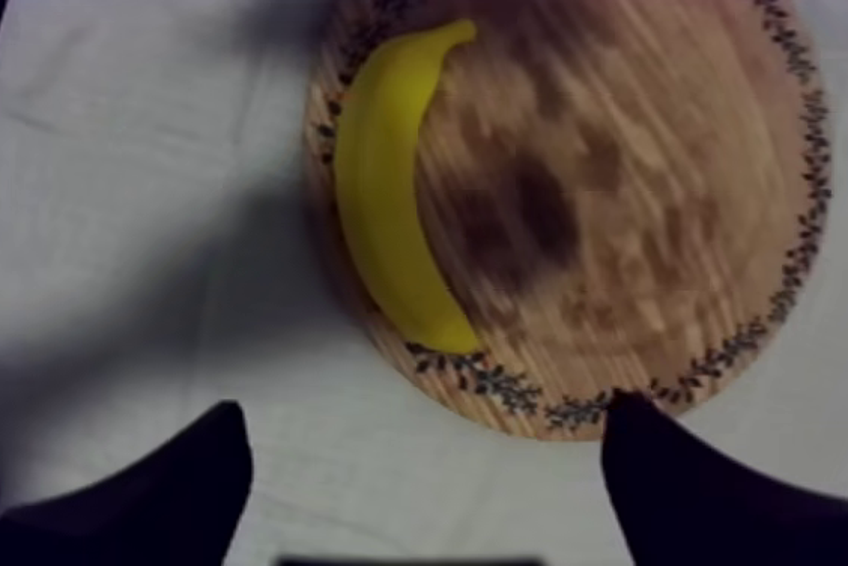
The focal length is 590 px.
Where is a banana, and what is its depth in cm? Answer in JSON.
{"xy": [390, 94], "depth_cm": 20.9}
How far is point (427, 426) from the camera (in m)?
0.292
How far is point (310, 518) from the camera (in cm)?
29.4
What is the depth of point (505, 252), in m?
0.273
